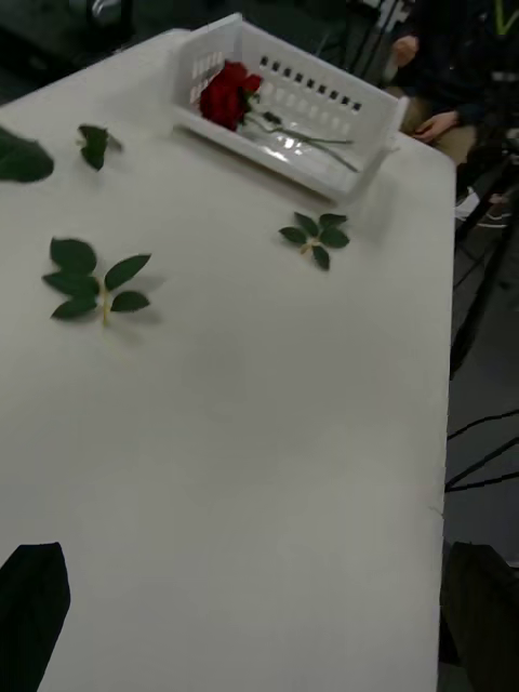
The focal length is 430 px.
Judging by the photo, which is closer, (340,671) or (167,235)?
(340,671)

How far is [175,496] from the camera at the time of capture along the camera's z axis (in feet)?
1.190

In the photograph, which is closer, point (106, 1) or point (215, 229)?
point (215, 229)

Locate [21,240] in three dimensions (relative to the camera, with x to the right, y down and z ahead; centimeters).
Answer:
(-26.9, -12.1, 47.9)

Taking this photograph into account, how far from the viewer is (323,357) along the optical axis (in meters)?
0.507

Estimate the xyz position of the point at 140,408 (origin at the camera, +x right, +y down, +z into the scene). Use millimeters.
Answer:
(-111, 59, 401)

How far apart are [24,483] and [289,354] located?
29.1cm

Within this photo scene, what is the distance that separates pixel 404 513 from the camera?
0.416 m

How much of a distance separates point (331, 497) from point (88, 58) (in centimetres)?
230.7

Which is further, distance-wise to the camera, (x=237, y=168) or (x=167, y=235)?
(x=237, y=168)

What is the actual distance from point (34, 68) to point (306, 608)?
2492mm

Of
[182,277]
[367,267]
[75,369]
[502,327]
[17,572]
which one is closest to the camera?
[17,572]

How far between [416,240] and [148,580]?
0.651 m

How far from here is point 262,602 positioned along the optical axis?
33.3 centimetres

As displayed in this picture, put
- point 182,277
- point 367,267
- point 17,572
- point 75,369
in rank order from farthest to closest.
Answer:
point 367,267 → point 182,277 → point 75,369 → point 17,572

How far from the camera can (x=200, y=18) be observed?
314.6 cm

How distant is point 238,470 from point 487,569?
1.047 feet

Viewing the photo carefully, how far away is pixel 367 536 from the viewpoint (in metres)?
0.391

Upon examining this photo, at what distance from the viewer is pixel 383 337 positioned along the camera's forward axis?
0.557 meters

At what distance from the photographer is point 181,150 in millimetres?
682

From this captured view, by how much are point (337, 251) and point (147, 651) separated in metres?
0.537

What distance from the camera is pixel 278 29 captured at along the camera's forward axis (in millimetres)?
3395

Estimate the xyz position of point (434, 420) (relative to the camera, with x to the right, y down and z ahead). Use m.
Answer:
(0.209, 0.087, 0.498)
